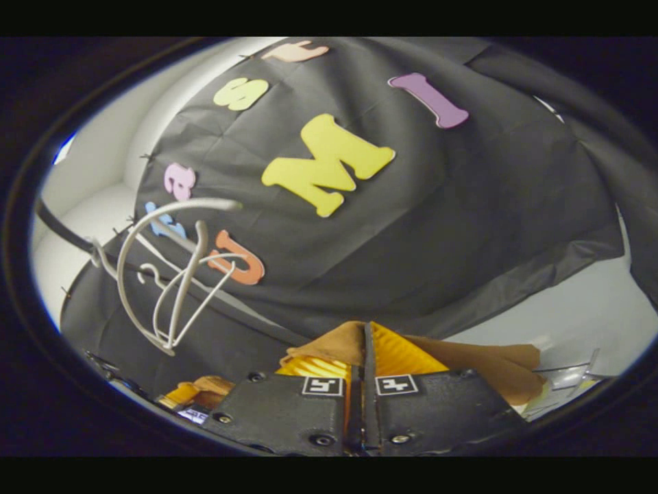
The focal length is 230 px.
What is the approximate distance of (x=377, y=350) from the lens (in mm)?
104

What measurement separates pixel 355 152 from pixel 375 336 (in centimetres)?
70.6

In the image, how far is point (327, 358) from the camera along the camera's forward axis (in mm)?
97

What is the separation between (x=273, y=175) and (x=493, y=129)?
2.652ft

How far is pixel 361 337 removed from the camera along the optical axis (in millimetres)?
120

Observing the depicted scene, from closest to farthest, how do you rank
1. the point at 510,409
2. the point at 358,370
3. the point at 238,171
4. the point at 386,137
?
1. the point at 510,409
2. the point at 358,370
3. the point at 386,137
4. the point at 238,171

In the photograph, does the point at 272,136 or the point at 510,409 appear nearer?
the point at 510,409

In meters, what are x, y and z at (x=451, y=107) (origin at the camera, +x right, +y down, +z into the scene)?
(0.348, -0.498, 0.487)

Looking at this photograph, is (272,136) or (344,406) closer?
(344,406)

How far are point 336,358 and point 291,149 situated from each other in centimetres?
80.4

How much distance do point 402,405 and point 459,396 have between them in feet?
0.07

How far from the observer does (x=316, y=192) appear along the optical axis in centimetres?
83.8

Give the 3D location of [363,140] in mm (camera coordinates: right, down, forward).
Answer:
(102, -392, 653)

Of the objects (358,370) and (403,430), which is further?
(358,370)

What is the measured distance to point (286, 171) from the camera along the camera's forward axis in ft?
2.63

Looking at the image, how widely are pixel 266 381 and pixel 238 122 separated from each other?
0.95 meters

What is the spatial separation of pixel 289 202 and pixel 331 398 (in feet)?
2.98

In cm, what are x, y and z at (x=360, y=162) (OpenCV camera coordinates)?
(10.1, -32.3, 70.8)

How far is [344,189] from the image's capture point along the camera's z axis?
0.80m

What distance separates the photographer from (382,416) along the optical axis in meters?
0.05

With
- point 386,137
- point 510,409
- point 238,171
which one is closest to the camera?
point 510,409

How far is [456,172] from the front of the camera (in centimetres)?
65.3

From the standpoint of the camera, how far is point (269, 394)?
0.211 ft
